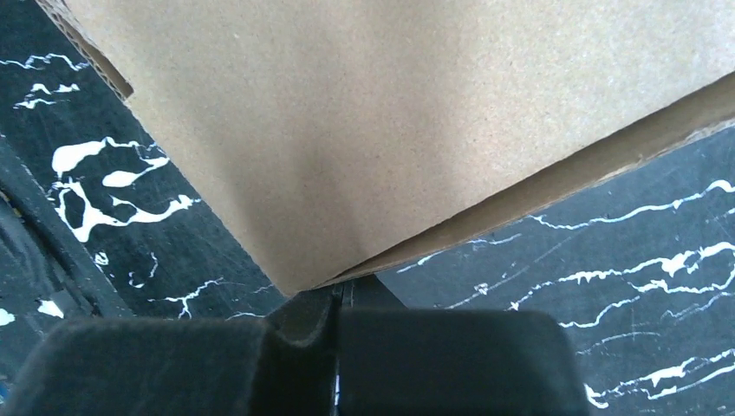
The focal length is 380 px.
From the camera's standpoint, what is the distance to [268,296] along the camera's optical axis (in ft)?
0.571

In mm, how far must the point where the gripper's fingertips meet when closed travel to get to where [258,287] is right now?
51

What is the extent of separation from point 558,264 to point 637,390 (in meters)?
0.093

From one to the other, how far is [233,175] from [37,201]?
0.142 meters

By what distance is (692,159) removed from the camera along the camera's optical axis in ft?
0.466

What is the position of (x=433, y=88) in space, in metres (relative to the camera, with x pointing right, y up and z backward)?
(0.013, 0.025, -0.077)

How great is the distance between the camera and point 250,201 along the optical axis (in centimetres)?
8.8

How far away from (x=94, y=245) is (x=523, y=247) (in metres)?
0.188

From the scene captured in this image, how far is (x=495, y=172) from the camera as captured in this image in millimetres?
82

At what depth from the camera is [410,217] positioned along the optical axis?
0.288ft

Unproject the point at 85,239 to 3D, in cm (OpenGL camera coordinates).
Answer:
(-12.5, -1.2, -16.5)

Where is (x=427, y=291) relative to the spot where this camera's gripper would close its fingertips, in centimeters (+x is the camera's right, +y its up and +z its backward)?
(3.5, -1.8, -2.1)

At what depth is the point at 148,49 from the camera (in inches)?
2.95

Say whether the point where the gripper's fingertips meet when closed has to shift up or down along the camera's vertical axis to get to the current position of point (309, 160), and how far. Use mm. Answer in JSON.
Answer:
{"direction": "up", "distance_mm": 29}

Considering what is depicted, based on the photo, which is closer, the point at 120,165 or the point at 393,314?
the point at 393,314

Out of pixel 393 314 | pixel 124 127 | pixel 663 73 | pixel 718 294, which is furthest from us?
pixel 718 294

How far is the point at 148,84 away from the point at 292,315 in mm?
57

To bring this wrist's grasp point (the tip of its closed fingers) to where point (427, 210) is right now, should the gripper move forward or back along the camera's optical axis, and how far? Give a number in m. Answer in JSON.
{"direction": "back", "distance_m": 0.062}

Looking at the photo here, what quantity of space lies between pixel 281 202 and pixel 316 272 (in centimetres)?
2.0

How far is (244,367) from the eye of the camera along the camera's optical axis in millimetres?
32

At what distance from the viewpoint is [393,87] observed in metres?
0.077

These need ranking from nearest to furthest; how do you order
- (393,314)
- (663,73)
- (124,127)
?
1. (393,314)
2. (663,73)
3. (124,127)

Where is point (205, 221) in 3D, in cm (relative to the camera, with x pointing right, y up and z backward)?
(-6.9, -0.4, -15.9)

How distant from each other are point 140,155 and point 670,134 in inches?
6.65

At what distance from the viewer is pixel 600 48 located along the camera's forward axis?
0.237 ft

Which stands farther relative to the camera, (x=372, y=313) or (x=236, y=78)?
(x=236, y=78)

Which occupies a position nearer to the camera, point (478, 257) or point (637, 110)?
point (637, 110)
